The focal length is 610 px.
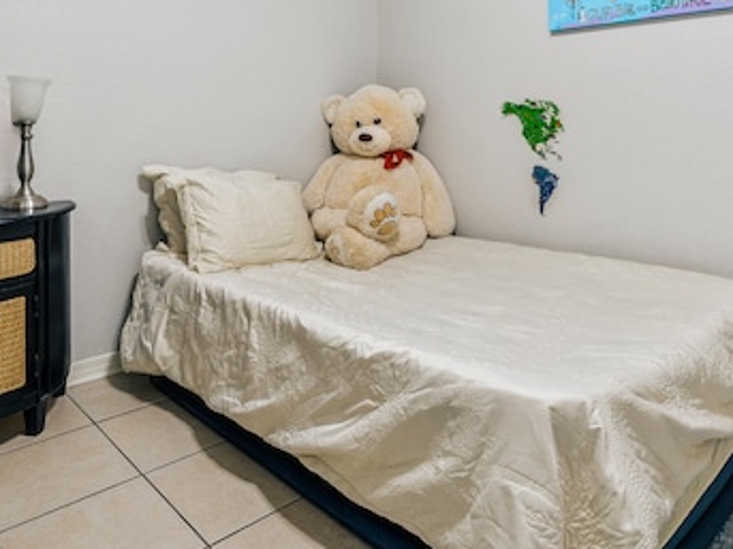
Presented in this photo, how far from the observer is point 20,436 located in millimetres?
2078

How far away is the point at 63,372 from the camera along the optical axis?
2.14 m

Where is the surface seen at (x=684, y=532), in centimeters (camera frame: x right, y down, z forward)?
(76, 61, 154)

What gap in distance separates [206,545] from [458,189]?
1961 mm

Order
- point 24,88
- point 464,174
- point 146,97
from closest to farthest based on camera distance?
point 24,88
point 146,97
point 464,174

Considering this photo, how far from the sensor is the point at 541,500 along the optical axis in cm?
117

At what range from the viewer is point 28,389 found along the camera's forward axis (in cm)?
199

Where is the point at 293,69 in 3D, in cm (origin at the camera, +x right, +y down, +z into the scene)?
(-36, -100, 288)

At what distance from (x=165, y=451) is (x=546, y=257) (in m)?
1.59

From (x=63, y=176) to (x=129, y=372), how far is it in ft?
2.74

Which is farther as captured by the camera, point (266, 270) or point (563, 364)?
point (266, 270)

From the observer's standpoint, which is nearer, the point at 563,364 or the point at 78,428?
the point at 563,364

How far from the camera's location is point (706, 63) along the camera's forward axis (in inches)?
84.8

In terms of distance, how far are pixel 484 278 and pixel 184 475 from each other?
1192 millimetres

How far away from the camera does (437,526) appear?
1365 millimetres

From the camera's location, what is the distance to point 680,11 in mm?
2156

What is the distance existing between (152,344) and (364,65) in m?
1.85

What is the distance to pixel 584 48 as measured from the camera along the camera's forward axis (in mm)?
2424

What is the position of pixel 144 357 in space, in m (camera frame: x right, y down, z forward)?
(-0.85, 0.31, 2.30)

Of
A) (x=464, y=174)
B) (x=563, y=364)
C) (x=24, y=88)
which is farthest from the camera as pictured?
(x=464, y=174)

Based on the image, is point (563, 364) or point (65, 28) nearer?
point (563, 364)

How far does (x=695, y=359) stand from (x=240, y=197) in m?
1.62

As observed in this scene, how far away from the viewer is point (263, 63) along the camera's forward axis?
9.05 ft
